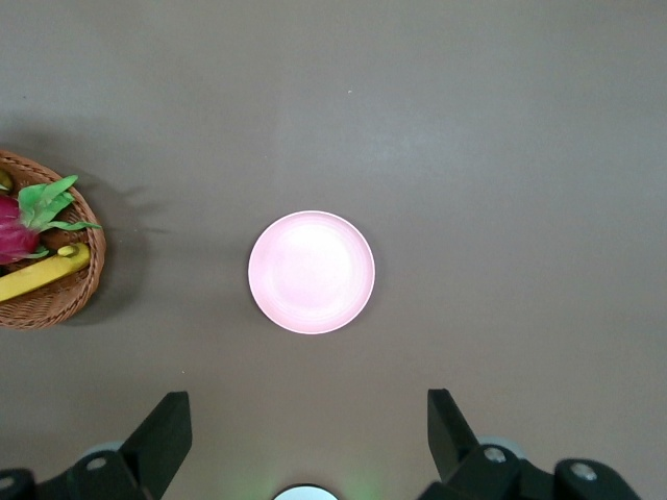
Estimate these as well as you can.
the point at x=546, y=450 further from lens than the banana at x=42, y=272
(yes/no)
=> yes
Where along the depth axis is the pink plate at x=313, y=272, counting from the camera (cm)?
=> 64.5 cm
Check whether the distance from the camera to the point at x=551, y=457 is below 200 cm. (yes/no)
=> yes
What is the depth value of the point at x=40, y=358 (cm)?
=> 65.8 cm
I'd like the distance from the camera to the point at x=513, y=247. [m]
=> 0.661 m
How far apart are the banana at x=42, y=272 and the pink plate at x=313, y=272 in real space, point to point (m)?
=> 0.392 m
